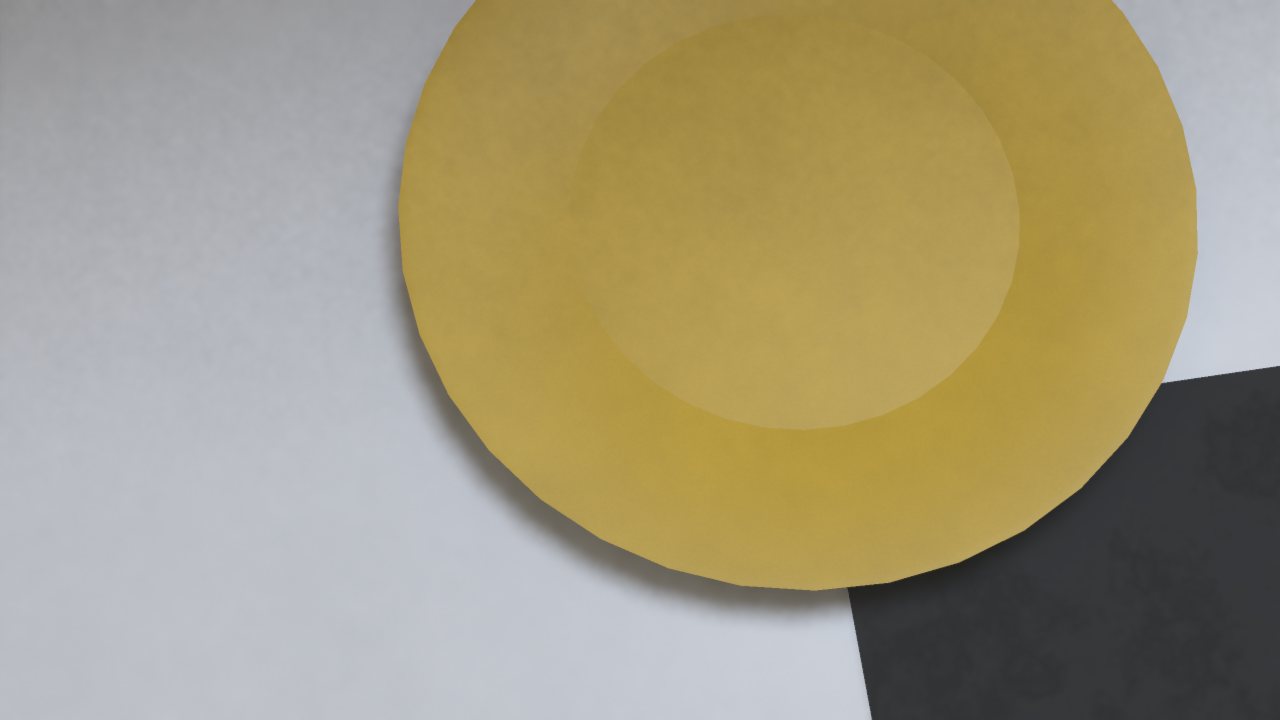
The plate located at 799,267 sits 615 mm from the camera.
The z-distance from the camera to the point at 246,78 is 646 mm.
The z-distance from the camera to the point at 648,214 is 622 mm.
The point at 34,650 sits 585 mm from the camera.
